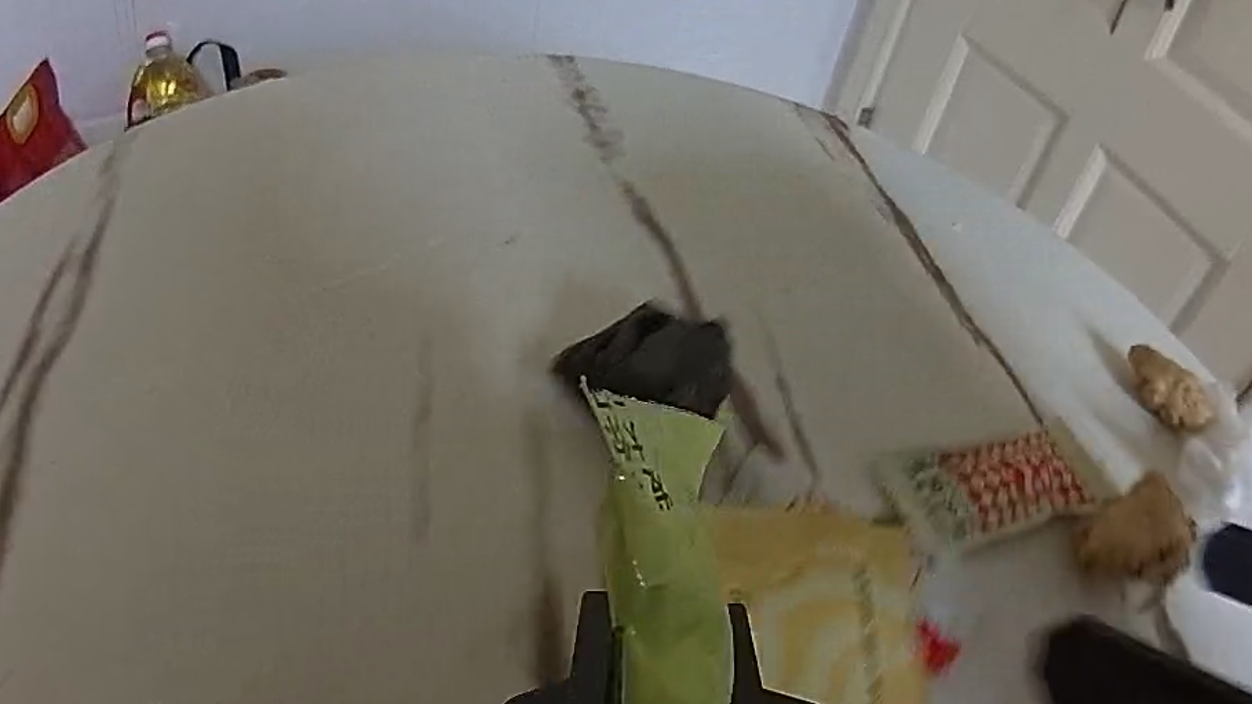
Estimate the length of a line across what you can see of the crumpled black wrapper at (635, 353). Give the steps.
Actual size ≈ 5.3 cm
Edge pixels: (572, 344), (734, 369)
Size in pixels = √((734 - 572)² + (369 - 344)²) = 164 px
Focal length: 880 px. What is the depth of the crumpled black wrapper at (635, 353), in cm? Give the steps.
Depth = focal length × actual size / size in pixels = 880 × 5.3 / 164 = 28.4 cm
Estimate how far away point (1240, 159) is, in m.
0.880
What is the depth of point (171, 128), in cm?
34.7
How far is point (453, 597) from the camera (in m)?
0.224
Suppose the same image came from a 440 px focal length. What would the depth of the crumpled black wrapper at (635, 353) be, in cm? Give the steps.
Depth = focal length × actual size / size in pixels = 440 × 5.3 / 164 = 14.2 cm
